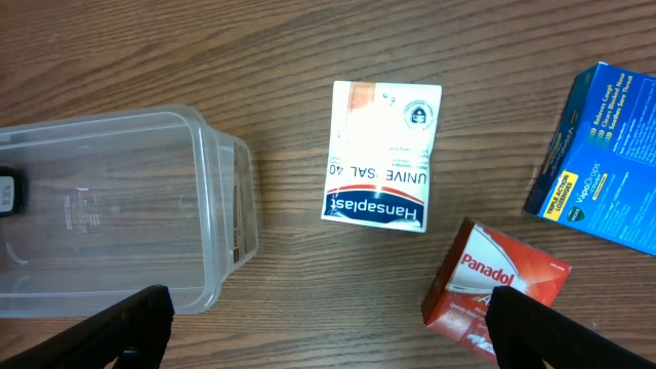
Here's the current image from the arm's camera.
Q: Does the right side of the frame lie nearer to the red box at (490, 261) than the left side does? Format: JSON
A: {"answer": "yes"}
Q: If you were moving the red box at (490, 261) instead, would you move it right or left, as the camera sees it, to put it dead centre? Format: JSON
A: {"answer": "left"}
